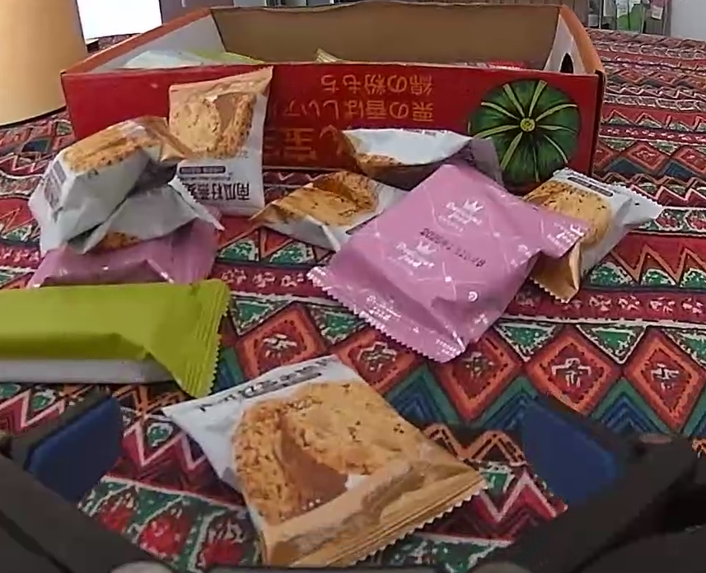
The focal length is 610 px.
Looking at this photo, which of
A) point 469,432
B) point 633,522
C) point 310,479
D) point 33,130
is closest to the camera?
point 633,522

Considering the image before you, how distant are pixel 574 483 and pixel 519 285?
13.3 cm

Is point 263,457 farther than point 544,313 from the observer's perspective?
No

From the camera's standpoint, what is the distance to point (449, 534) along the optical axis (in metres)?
0.157

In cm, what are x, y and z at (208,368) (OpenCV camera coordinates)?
(-5.1, 3.0, 21.4)

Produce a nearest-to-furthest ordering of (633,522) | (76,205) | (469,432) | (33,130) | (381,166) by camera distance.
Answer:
(633,522)
(469,432)
(76,205)
(381,166)
(33,130)

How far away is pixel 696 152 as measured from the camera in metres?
0.364

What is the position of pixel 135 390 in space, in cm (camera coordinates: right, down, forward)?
(-7.7, 3.8, 20.8)

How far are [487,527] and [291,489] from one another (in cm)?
5.6

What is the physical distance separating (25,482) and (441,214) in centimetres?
19.9

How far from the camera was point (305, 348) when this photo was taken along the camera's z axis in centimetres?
22.7

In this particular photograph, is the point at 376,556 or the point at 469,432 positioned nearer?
the point at 376,556

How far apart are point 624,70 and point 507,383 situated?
18.53 inches

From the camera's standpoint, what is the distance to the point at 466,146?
268 mm

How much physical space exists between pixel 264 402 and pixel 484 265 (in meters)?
0.098

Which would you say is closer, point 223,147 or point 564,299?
point 564,299

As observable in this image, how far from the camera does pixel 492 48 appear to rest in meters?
0.483

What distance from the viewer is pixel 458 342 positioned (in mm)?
210

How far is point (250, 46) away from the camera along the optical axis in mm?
536

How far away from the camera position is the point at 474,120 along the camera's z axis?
30.4 centimetres

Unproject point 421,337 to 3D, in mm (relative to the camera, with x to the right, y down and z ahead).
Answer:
(24, 18, 216)

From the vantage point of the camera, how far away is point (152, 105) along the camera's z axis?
0.341 m

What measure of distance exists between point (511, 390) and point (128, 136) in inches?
7.11
